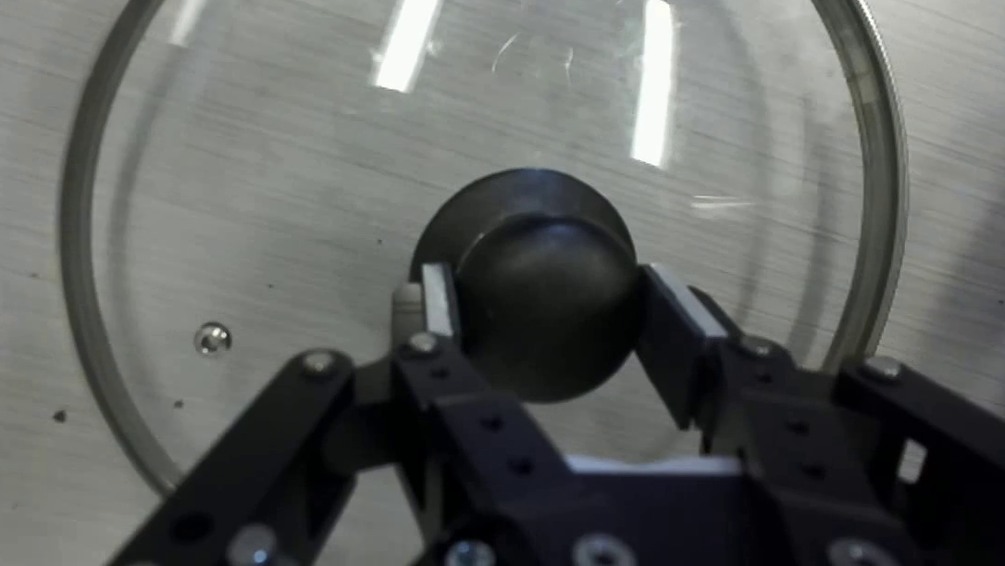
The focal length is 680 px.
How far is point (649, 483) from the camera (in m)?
0.094
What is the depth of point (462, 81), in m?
0.223
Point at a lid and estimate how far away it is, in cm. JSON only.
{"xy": [386, 48], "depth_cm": 22.0}
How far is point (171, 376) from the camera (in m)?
0.244
